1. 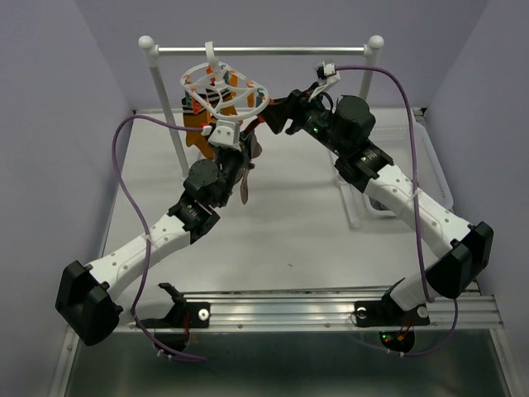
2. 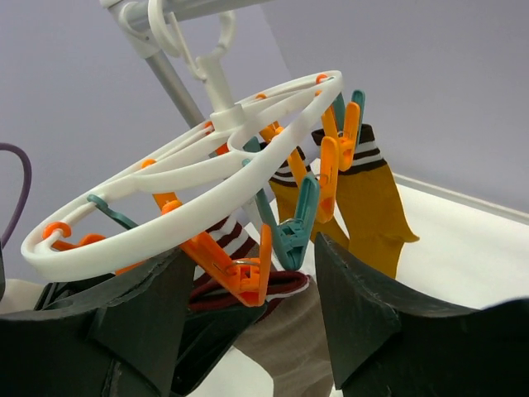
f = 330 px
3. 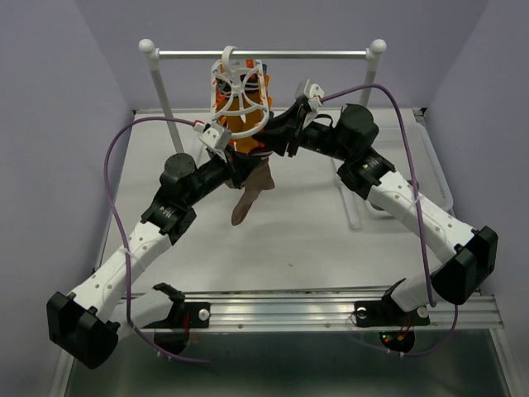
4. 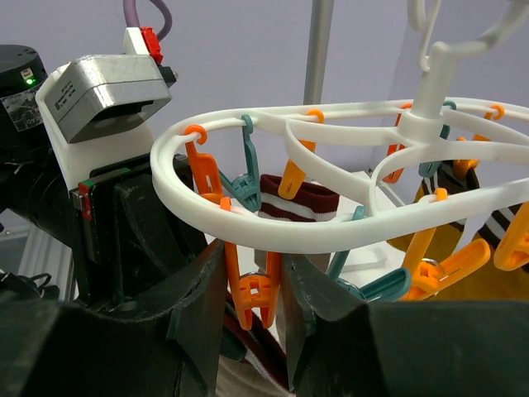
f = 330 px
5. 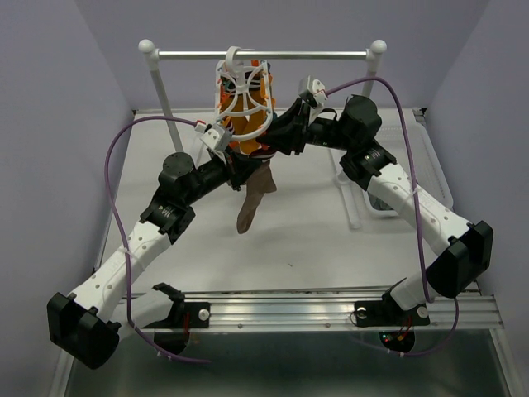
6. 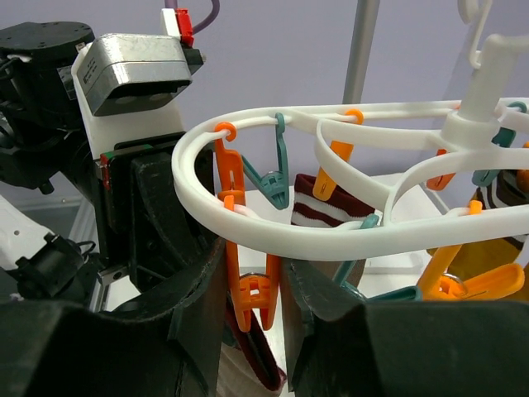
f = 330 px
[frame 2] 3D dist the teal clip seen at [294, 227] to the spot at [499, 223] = 53.3cm
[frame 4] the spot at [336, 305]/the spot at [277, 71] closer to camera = The spot at [336, 305]
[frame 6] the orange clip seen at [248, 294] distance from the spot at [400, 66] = 64.5cm
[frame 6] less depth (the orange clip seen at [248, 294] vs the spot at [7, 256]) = The orange clip seen at [248, 294]
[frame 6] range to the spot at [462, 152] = 16.3cm
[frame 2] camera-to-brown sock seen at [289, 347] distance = 24.3cm
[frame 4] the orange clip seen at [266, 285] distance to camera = 14.2cm
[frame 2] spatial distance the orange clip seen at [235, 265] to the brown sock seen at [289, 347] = 12.5cm
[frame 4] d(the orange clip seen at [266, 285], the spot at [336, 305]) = 7.2cm
